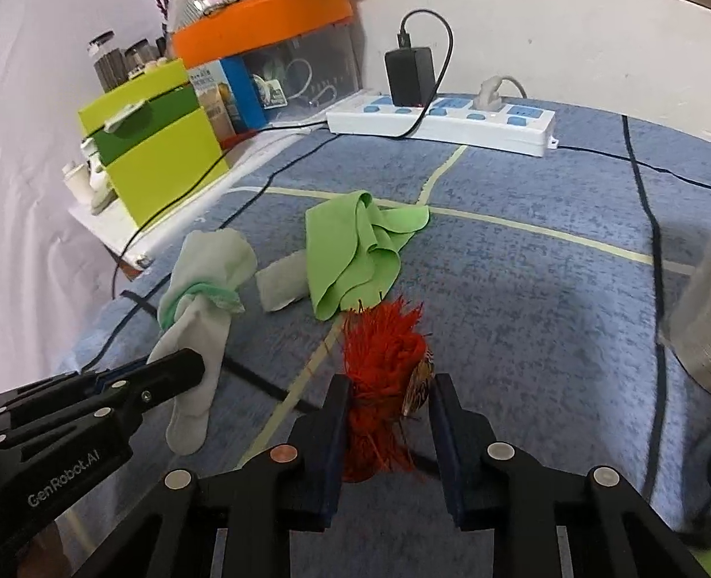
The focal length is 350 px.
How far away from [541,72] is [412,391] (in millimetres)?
511

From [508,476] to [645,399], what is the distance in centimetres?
11.0

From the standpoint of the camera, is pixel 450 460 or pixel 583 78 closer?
pixel 450 460

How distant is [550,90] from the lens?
15.74 inches

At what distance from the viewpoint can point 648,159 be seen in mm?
239

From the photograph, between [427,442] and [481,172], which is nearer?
[427,442]

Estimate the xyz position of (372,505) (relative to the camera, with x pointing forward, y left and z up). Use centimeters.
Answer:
(12.2, -0.5, -8.6)

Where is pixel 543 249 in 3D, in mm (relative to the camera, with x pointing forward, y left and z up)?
(191, -113, 25)

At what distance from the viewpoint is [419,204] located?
25.1 cm

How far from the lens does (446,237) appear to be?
0.219 metres

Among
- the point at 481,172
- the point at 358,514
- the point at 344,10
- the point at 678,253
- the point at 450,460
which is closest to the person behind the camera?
the point at 450,460

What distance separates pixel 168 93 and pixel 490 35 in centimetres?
45.0

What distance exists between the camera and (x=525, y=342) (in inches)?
6.08

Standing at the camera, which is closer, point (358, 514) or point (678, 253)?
point (358, 514)

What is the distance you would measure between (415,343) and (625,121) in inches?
15.50

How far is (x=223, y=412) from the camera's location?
170 mm

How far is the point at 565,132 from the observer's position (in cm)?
29.5

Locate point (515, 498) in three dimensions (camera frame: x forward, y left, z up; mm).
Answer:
(57, -32, -43)

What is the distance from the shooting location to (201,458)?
0.501ft

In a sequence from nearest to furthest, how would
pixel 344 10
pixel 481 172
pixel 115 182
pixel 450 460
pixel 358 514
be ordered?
pixel 450 460 < pixel 358 514 < pixel 481 172 < pixel 115 182 < pixel 344 10

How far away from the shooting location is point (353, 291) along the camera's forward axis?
196 millimetres

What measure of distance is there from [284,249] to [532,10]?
46.9 cm

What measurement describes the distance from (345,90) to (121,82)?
0.630 meters
